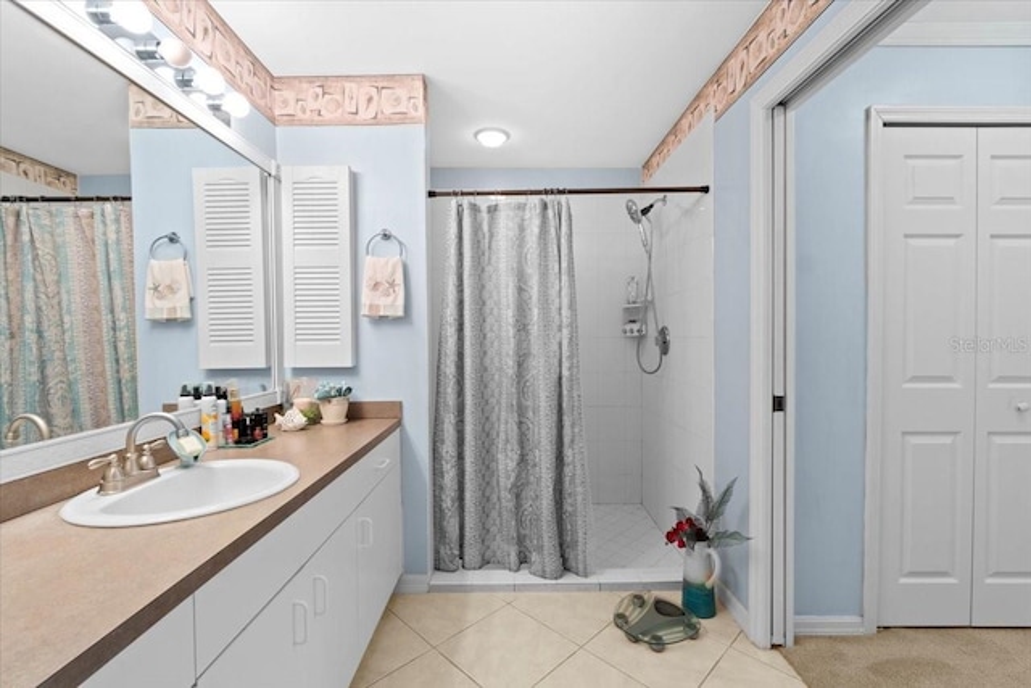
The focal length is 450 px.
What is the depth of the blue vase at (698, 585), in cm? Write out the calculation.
Edge pixels: (702, 542), (699, 619)
Actual size ~ 33.2 cm
Size in the image = sqrt((702 - 699)**2 + (619 - 542)**2) = 77 px
Depth = focal length * actual size / size in the image = 450 * 33.2 / 77 = 194.0 cm
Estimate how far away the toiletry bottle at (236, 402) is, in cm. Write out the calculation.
Edge pixels: (232, 381), (237, 419)
Actual size ~ 14.6 cm
Size in the image = sqrt((237 - 232)**2 + (419 - 381)**2) = 38 px
Depth = focal length * actual size / size in the image = 450 * 14.6 / 38 = 172.9 cm
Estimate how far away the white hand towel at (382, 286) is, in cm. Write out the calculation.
Edge pixels: (382, 256), (382, 317)
Actual size ~ 27.7 cm
Size in the image = 317 - 256 = 61 px
Depth = focal length * actual size / size in the image = 450 * 27.7 / 61 = 204.3 cm
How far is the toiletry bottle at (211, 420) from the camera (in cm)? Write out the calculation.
Edge pixels: (208, 382), (211, 449)
Actual size ~ 23.1 cm
Size in the image = sqrt((211 - 208)**2 + (449 - 382)**2) = 67 px
Depth = focal length * actual size / size in the image = 450 * 23.1 / 67 = 155.1 cm
